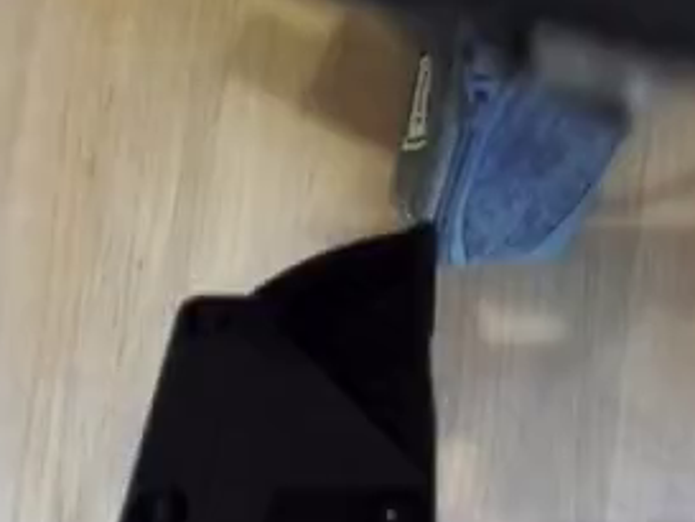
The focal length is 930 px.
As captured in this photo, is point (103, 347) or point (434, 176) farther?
point (103, 347)

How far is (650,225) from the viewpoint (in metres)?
0.37

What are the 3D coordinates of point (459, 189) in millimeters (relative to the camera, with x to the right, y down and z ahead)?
(39, -25, 319)

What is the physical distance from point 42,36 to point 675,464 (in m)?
0.33

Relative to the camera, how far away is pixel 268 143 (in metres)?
0.41

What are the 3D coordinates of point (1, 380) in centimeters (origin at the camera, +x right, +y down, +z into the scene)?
(-15.0, 5.2, 42.6)

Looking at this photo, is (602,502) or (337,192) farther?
(337,192)

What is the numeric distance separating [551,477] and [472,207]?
0.400ft

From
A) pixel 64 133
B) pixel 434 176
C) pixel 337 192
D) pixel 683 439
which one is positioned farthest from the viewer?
pixel 64 133

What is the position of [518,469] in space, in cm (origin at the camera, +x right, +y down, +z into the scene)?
(7.0, 8.4, 37.5)

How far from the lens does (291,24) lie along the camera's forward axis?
1.336ft

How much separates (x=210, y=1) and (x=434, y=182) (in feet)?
0.50

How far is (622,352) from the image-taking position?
36.8 cm

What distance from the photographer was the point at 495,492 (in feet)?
1.24

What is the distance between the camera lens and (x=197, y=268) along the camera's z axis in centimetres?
41.0

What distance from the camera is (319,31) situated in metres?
0.40

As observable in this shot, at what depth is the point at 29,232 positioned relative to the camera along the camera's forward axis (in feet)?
1.40

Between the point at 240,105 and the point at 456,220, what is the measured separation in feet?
0.43

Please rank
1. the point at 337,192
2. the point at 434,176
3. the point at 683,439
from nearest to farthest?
the point at 434,176, the point at 683,439, the point at 337,192

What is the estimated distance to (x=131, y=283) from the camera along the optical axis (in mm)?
416

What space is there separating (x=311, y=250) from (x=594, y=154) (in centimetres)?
12.7

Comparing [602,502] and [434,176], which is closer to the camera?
[434,176]

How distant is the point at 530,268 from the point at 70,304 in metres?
0.20
